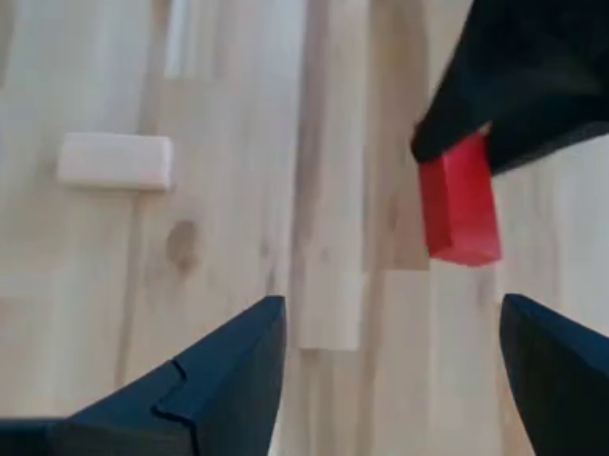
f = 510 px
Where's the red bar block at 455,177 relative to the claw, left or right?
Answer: Right
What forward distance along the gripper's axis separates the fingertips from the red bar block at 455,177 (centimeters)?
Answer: 10 cm
